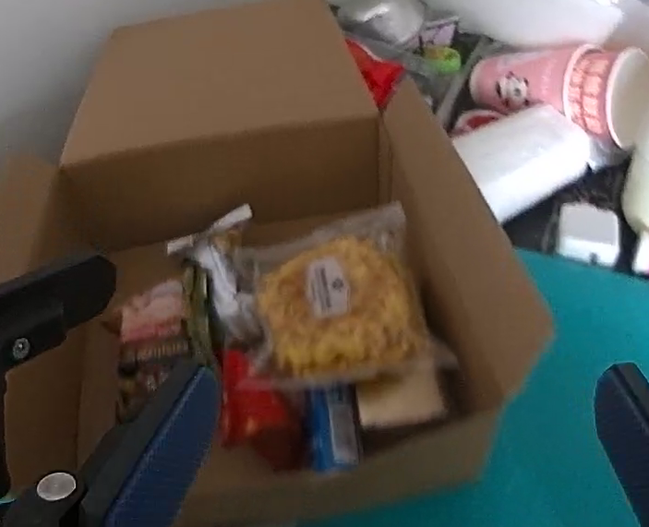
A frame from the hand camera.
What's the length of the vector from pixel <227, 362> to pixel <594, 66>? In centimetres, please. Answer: Roughly 36.0 cm.
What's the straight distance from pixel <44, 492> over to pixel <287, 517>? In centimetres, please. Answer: Roughly 20.9 cm.
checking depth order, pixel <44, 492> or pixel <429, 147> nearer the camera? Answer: Pixel <44, 492>.
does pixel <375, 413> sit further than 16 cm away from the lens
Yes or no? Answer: Yes.
